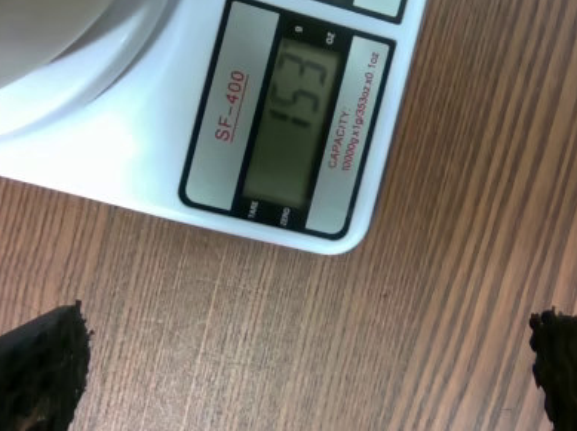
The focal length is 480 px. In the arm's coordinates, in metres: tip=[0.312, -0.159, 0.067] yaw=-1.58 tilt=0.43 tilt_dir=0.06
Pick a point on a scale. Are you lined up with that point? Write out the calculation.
Scale: pixel (208, 117)
Going straight down, the gripper lands at: (327, 253)
Offset right in the picture ≈ -0.037 m
Offset up in the picture ≈ 0.047 m
Picture right, in the arm's axes = (cos(yaw), sin(yaw)) = (cos(-1.58), sin(-1.58)) = (-0.009, -1.000)
Picture up, in the arm's axes = (-sin(yaw), cos(yaw)) = (1.000, -0.009)
Move = offset right × picture right + offset up × picture up = -0.037 × (-0.009, -1.000) + 0.047 × (1.000, -0.009) = (0.047, 0.037) m
New position = tip + move = (0.312, -0.159) + (0.047, 0.037) = (0.359, -0.122) m
Distance to move = √(0.047² + 0.037²) = 0.060 m
Lined up (within 0.02 m)? 0.060 ≥ 0.02, so no
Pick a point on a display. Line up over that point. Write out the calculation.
Display: pixel (284, 163)
Going straight down, the gripper lands at: (327, 253)
Offset right in the picture ≈ -0.013 m
Offset up in the picture ≈ 0.033 m
Picture right, in the arm's axes = (cos(yaw), sin(yaw)) = (cos(-1.58), sin(-1.58)) = (-0.009, -1.000)
Picture up, in the arm's axes = (-sin(yaw), cos(yaw)) = (1.000, -0.009)
Move = offset right × picture right + offset up × picture up = -0.013 × (-0.009, -1.000) + 0.033 × (1.000, -0.009) = (0.033, 0.013) m
New position = tip + move = (0.312, -0.159) + (0.033, 0.013) = (0.345, -0.146) m
Distance to move = √(0.033² + 0.013²) = 0.035 m
Lined up before moving (within 0.02 m)? 0.035 ≥ 0.02, so no
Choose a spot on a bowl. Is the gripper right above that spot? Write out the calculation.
Bowl: pixel (33, 3)
Going straight down, the gripper lands at: (327, 253)
Offset right in the picture ≈ -0.048 m
Offset up in the picture ≈ 0.061 m
Picture right, in the arm's axes = (cos(yaw), sin(yaw)) = (cos(-1.58), sin(-1.58)) = (-0.009, -1.000)
Picture up, in the arm's axes = (-sin(yaw), cos(yaw)) = (1.000, -0.009)
Move = offset right × picture right + offset up × picture up = -0.048 × (-0.009, -1.000) + 0.061 × (1.000, -0.009) = (0.061, 0.047) m
New position = tip + move = (0.312, -0.159) + (0.061, 0.047) = (0.373, -0.112) m
Distance to move = √(0.061² + 0.047²) = 0.077 m
Lined up (within 0.02 m)? 0.077 ≥ 0.02, so no
